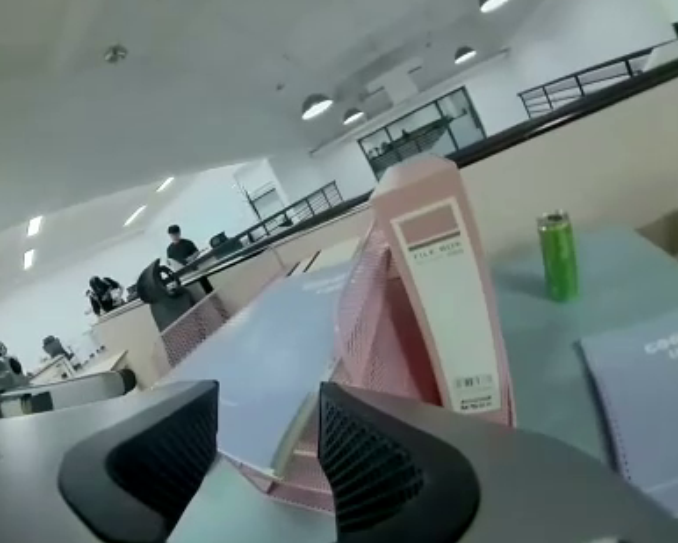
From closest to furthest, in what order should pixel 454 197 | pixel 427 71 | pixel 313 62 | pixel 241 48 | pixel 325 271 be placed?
pixel 454 197
pixel 325 271
pixel 241 48
pixel 313 62
pixel 427 71

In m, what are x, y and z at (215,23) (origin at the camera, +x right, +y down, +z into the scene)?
(-1.279, -2.979, 2.160)

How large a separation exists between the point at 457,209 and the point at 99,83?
12.025 ft

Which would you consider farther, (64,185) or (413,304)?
(64,185)

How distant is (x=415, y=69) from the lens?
5081 millimetres

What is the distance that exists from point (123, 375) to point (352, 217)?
2.123 feet

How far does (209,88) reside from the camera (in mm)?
3236

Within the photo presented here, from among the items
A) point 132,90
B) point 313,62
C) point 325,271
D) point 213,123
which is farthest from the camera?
point 313,62

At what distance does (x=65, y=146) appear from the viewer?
1535 mm

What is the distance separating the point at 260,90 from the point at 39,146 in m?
3.819

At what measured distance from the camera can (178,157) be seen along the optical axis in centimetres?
286.9

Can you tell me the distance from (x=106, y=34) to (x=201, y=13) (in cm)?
108.8

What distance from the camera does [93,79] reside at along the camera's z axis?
164.8 centimetres

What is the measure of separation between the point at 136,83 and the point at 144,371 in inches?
129.90

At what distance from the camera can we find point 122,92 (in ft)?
6.543

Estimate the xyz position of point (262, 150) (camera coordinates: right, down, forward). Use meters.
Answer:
(-1.401, -2.367, 4.672)

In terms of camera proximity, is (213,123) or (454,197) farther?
(213,123)

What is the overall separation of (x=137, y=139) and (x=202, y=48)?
1503 mm

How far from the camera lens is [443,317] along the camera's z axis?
198mm

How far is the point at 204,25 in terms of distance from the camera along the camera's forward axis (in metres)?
2.093

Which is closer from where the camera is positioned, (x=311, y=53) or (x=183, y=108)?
(x=183, y=108)

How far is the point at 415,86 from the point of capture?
5.143 m

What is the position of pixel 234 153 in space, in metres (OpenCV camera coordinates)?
(-1.676, -1.988, 3.923)
